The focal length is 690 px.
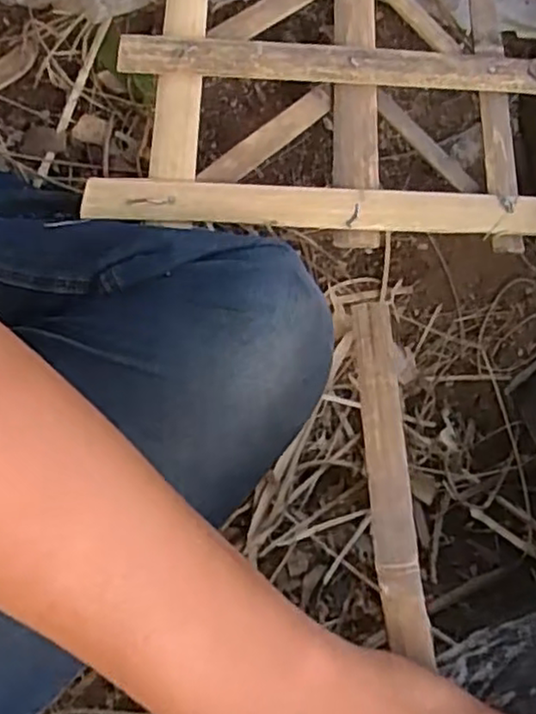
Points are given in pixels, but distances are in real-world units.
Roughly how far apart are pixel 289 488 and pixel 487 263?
9.04 inches

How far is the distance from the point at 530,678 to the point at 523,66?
1.329ft

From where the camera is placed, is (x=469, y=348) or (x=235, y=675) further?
(x=469, y=348)

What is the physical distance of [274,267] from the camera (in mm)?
409

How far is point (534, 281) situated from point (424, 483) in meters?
0.178

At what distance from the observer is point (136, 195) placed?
0.455 m

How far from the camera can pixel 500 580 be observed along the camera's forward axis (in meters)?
0.517

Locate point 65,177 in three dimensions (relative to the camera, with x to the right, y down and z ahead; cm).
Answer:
(-16.5, -14.9, 56.0)

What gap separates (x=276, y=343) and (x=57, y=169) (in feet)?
0.958

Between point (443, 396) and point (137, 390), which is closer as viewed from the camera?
point (137, 390)

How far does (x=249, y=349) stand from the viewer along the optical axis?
380mm

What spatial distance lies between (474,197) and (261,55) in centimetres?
18.9

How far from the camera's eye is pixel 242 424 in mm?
388

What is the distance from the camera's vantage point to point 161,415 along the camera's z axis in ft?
1.243

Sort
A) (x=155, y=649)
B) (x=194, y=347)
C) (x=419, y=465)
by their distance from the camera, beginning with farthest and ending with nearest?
(x=419, y=465)
(x=194, y=347)
(x=155, y=649)

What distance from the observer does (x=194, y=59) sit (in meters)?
0.481

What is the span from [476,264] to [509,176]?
8.2cm

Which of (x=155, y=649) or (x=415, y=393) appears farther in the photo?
(x=415, y=393)

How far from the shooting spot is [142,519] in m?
0.248

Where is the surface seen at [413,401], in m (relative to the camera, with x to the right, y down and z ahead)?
(0.112, 0.031, 0.537)

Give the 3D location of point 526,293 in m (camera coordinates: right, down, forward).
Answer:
(0.206, -0.052, 0.537)

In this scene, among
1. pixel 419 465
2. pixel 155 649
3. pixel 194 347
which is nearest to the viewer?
pixel 155 649

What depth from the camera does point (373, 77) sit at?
1.608ft
